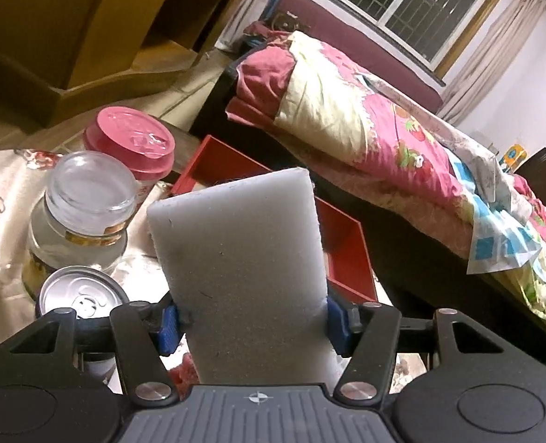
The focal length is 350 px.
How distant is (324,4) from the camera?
2.529m

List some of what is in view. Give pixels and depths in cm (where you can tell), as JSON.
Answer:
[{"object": "red box", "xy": [340, 239], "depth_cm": 56.6}, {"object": "pink-lidded cup", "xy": [130, 144], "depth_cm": 23.9}, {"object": "glass jar", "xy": [81, 220]}, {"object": "white sponge block", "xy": [239, 257], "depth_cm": 10.8}, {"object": "drink can", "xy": [81, 304]}, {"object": "pink quilt", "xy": [398, 146], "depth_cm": 66.1}]

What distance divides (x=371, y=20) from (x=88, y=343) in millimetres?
3248

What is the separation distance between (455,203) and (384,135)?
0.753 ft

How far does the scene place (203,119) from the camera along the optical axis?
0.628 meters

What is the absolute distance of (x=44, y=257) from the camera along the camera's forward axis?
0.644 feet

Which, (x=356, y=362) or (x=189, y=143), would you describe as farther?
(x=189, y=143)

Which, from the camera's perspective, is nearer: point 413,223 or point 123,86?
point 413,223

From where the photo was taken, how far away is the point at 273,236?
10.8 cm

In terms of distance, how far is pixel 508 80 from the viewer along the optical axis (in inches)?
103.43

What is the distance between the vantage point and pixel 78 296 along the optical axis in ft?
0.518

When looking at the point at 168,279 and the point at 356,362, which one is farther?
the point at 168,279

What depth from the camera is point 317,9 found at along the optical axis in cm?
243.9

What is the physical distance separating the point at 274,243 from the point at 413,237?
2.402 feet

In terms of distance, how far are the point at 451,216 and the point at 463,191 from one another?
6.3 centimetres

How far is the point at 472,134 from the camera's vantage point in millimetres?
2948

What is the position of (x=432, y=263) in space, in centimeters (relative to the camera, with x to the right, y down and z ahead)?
(39.6, 10.7, 79.8)

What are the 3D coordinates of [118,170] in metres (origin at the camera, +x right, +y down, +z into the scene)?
(-0.105, -0.035, 0.219)
